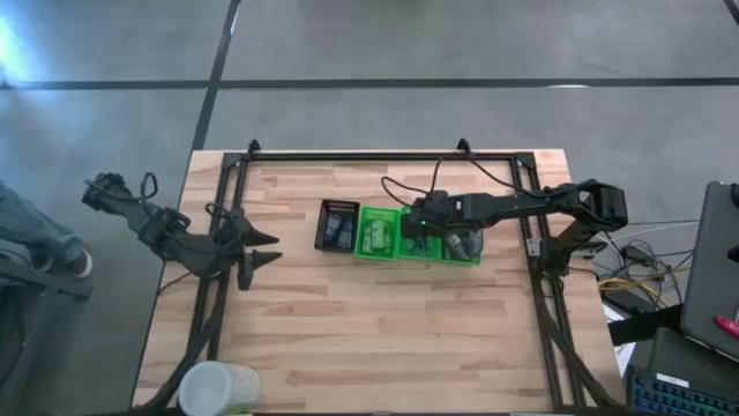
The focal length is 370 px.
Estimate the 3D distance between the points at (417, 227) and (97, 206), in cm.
71.5
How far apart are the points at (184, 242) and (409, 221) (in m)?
0.502
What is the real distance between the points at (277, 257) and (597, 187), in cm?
65.9
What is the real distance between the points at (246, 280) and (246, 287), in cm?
2.4
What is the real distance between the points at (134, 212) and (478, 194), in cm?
68.5
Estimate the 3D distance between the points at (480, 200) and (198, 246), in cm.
55.3
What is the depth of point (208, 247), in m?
0.650
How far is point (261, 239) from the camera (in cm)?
81.2
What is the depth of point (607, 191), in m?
0.685
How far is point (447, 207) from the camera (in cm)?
81.4
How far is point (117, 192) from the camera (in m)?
0.733
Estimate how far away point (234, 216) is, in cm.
71.9
